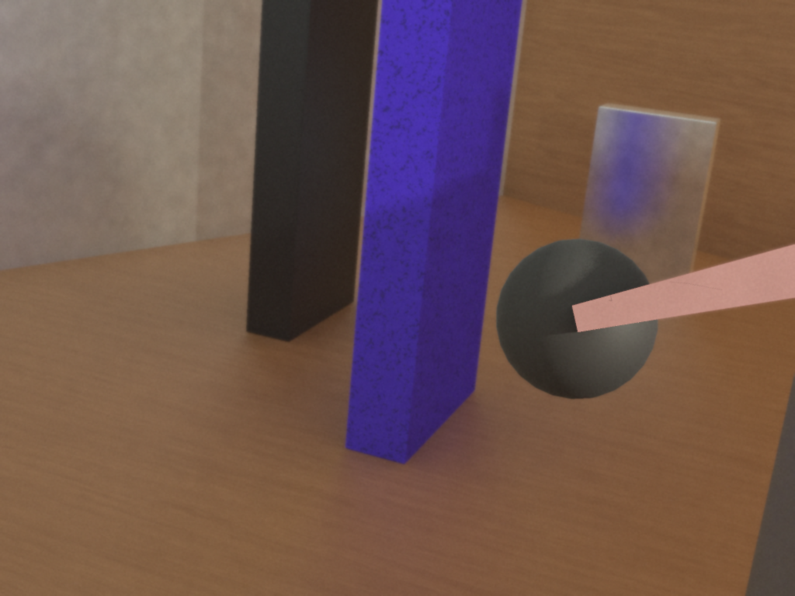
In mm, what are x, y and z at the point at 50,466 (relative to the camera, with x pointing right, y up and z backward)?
(-708, -345, -2181)

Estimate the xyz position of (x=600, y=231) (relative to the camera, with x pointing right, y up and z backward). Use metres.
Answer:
(0.686, 0.224, -3.608)

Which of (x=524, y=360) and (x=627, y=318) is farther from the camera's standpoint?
(x=524, y=360)

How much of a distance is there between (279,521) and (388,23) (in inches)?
38.96

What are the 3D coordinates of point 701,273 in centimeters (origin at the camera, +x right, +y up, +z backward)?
(7.7, 0.6, -27.1)

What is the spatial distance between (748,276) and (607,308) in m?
0.04

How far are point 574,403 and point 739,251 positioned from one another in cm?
182.2

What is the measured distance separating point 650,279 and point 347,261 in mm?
1061

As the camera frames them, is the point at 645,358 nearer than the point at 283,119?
Yes

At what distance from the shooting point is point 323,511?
2.11 m

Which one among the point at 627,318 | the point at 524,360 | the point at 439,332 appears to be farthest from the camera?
the point at 439,332

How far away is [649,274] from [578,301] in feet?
11.11

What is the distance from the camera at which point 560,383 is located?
301 mm

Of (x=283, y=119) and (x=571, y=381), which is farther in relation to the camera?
(x=283, y=119)

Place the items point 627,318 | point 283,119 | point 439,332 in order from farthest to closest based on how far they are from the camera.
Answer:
point 283,119 > point 439,332 > point 627,318

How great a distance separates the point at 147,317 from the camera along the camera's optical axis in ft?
10.05

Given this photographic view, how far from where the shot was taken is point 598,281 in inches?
11.58

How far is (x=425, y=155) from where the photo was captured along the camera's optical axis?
6.968 ft

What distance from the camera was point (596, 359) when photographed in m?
0.29

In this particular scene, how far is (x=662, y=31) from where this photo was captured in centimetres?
433.7

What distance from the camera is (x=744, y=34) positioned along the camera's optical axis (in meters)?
4.09

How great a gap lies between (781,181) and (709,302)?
4.09m

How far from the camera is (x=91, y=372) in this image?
8.693ft
